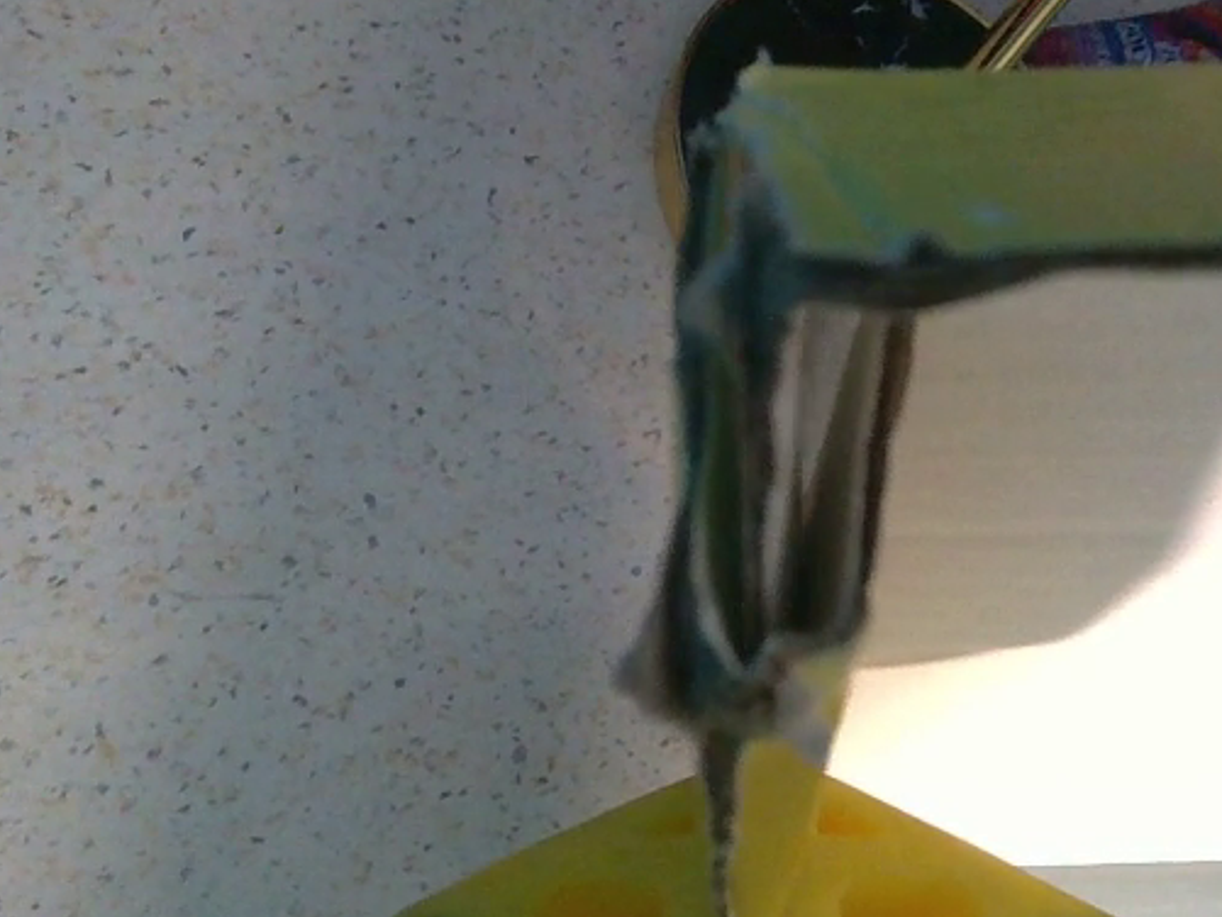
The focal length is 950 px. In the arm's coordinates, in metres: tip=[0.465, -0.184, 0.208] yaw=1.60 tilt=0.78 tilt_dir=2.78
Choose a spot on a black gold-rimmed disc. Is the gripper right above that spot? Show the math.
Black gold-rimmed disc: at (823, 10)
Going straight down, the gripper lands at: (521, 753)
Gap right in the image ≈ 0.086 m
Gap up in the image ≈ 0.249 m
Image right, in the arm's axes = (cos(yaw), sin(yaw)) = (cos(1.60), sin(1.60)) = (-0.029, 1.000)
Image up, in the arm's axes = (-sin(yaw), cos(yaw)) = (-1.000, -0.029)
Move = gap right × image right + gap up × image up = 0.086 × (-0.029, 1.000) + 0.249 × (-1.000, -0.029) = (-0.251, 0.079) m
New position = tip + move = (0.465, -0.184) + (-0.251, 0.079) = (0.214, -0.105) m
Distance to move = √((-0.251)² + 0.079²) = 0.263 m
Lined up (within 0.02 m)? 0.263 ≥ 0.02, so no
